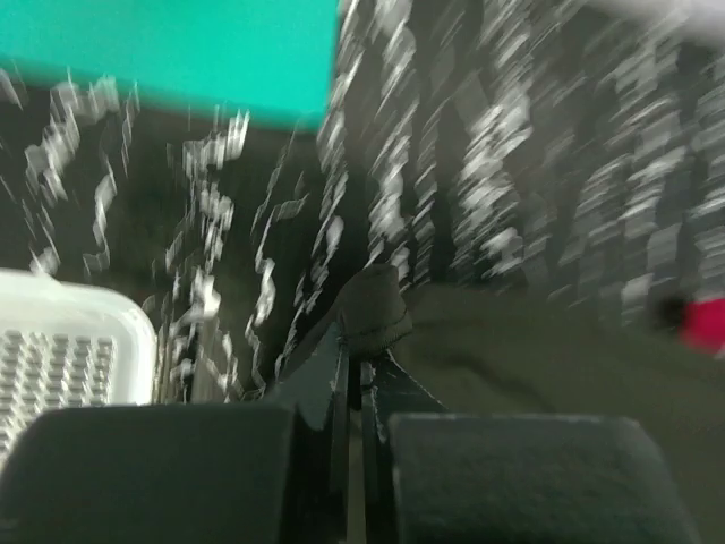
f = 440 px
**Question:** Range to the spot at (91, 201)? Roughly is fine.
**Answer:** Around 37 cm.

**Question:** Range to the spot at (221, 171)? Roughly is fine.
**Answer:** Around 40 cm.

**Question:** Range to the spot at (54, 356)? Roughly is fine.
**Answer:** Around 35 cm.

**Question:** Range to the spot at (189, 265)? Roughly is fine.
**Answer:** Around 39 cm.

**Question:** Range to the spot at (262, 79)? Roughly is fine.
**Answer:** Around 40 cm.

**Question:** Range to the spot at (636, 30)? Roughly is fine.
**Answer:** Around 54 cm.

